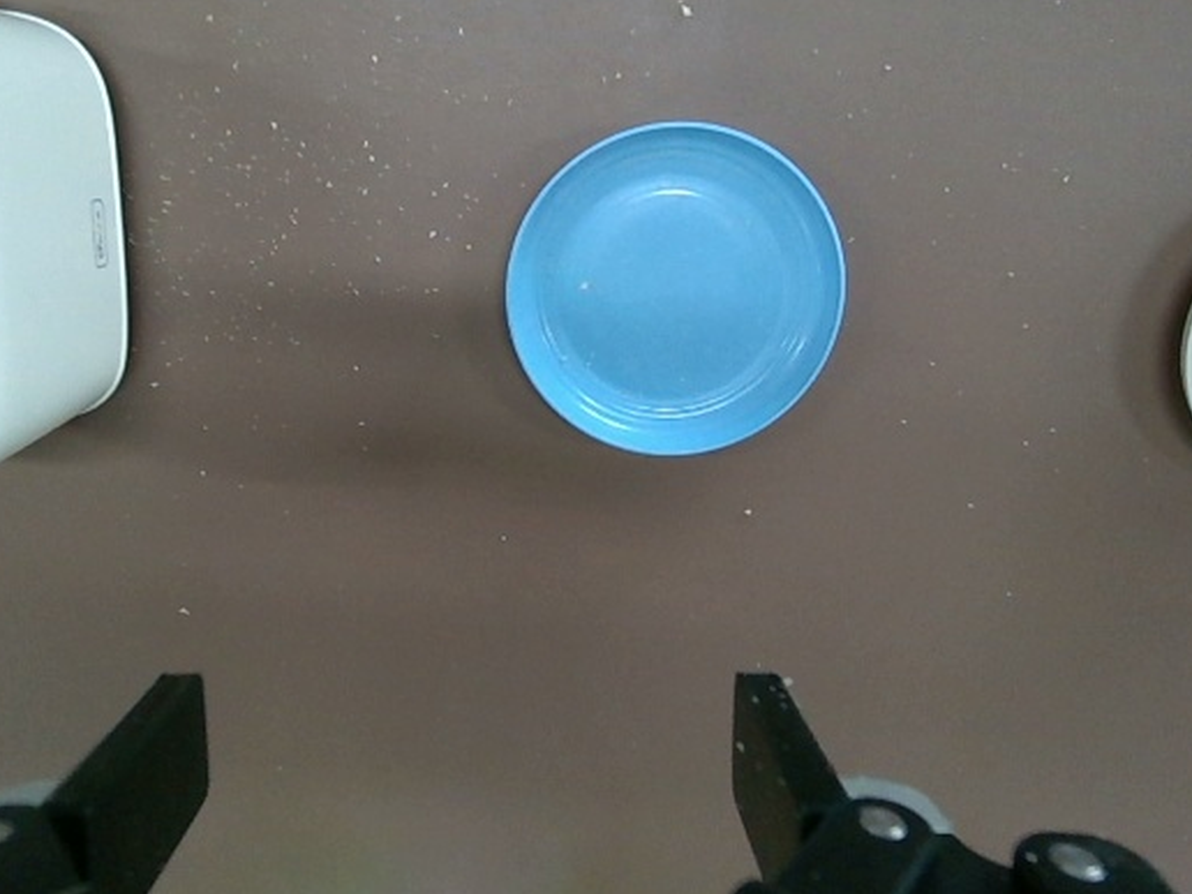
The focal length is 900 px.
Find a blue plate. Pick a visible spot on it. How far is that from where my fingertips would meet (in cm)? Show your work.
Where the fingertips would meet: pixel (473, 692), depth ~ 16.4 cm
Blue plate: pixel (678, 264), depth ~ 53.5 cm
Ahead = object depth - fingertip depth = 53.5 - 16.4 = 37.1 cm
Right of the fingertips ~ 9.9 cm
Down from the fingertips ~ -11.6 cm
Distance = sqrt(ahead**2 + right**2 + down**2) = sqrt(37.1**2 + 9.9**2 + (-11.6)**2) = 40.1 cm
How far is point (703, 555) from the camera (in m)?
0.590
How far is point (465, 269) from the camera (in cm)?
54.2
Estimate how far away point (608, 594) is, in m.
0.596
